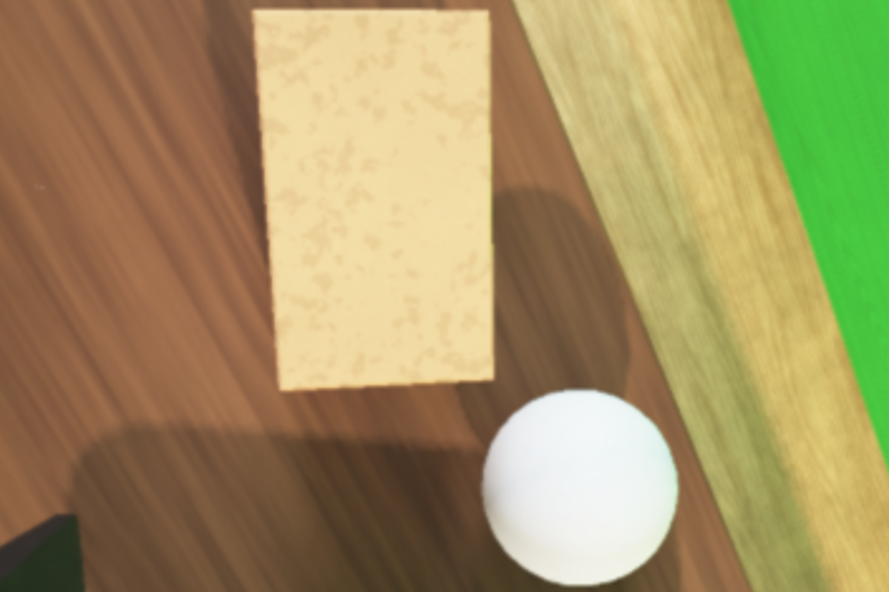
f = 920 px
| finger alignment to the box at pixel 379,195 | left 0.8 in, up 1.5 in |
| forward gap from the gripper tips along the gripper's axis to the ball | 4.7 in |
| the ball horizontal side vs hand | right |
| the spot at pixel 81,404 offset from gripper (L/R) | left 4.4 in |
